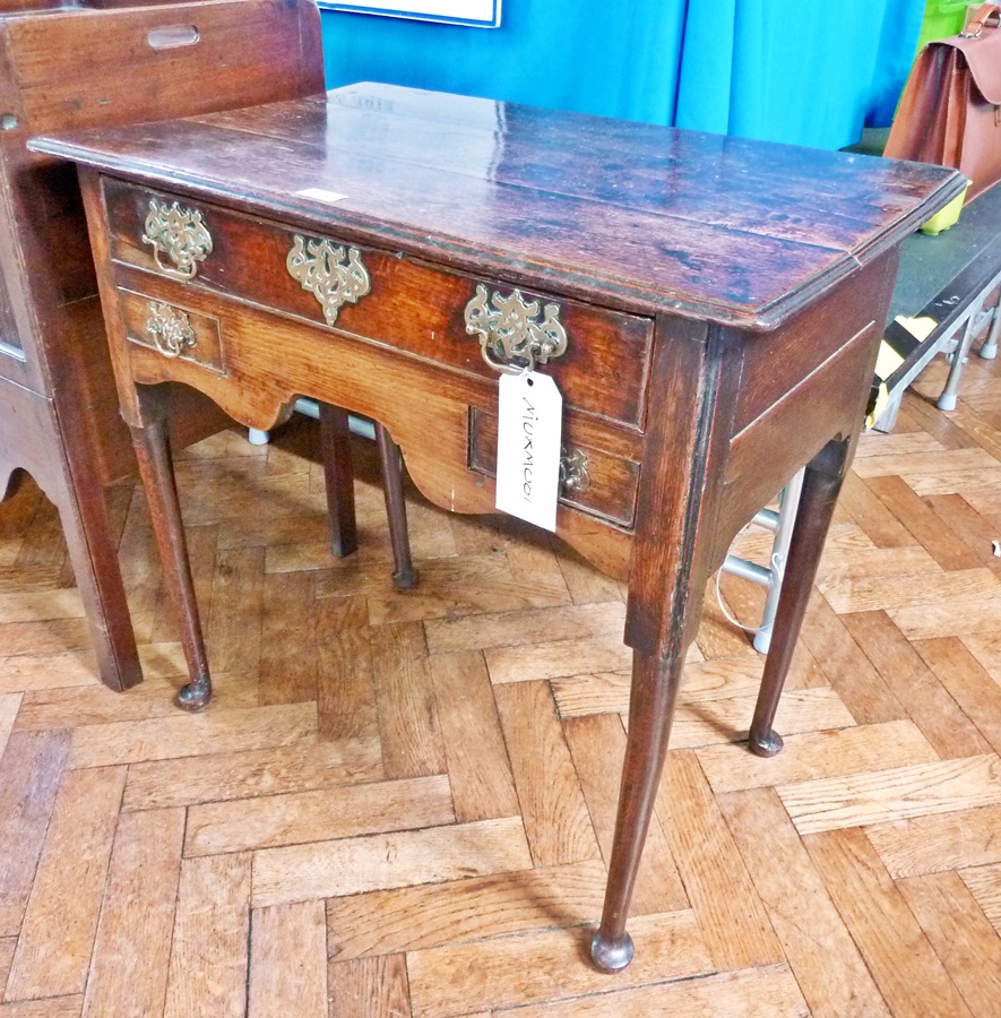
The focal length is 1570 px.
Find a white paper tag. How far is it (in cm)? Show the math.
Location: (528, 447)
Edge pixels: (528, 372), (531, 522)
Apparent span = √((531 − 528)² + (522 − 372)²) = 150 px
True span ≈ 11.8 cm
Depth = focal length × true span ÷ apparent span = 1570 × 11.8 ÷ 150 = 123.5 cm
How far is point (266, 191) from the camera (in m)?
1.273
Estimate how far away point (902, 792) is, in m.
1.683
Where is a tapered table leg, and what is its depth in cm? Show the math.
Location: (636, 799)
Edge pixels: (606, 971), (661, 661)
Apparent span = √((661 − 606)² + (971 − 661)²) = 315 px
True span ≈ 27.4 cm
Depth = focal length × true span ÷ apparent span = 1570 × 27.4 ÷ 315 = 136.6 cm
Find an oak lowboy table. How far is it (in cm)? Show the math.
Location: (507, 282)
Edge pixels: (39, 146), (853, 431)
Apparent span = √((853 − 39)² + (431 − 146)²) = 862 px
True span ≈ 71.6 cm
Depth = focal length × true span ÷ apparent span = 1570 × 71.6 ÷ 862 = 130.4 cm
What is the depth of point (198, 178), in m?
1.307
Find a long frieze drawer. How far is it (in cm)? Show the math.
Location: (389, 298)
Edge pixels: (109, 216), (647, 370)
Apparent span = √((647 − 109)² + (370 − 216)²) = 560 px
True span ≈ 45.6 cm
Depth = focal length × true span ÷ apparent span = 1570 × 45.6 ÷ 560 = 127.8 cm
